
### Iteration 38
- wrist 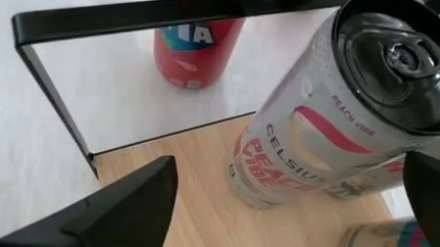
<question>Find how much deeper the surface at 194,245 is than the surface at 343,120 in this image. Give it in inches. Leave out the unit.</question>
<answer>4.6</answer>

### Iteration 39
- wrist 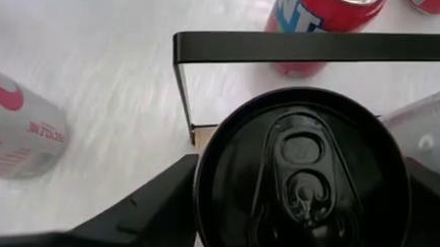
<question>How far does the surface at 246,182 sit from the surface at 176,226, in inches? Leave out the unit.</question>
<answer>0.9</answer>
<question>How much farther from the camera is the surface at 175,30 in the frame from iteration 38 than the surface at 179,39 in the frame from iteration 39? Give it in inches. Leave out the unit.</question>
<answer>4.7</answer>
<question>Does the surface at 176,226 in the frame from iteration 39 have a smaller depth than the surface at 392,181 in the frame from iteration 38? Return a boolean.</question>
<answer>True</answer>
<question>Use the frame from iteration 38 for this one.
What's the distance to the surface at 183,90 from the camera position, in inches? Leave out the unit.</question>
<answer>12.3</answer>
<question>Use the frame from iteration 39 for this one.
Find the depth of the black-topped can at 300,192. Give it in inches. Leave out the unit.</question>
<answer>3.3</answer>
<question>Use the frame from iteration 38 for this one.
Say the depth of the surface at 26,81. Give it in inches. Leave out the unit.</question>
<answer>11.3</answer>
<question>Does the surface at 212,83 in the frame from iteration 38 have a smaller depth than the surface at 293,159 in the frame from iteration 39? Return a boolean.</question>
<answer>False</answer>
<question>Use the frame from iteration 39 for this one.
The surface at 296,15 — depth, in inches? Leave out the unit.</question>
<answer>8.3</answer>
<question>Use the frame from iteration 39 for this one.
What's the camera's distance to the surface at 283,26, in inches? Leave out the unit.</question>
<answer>9.2</answer>
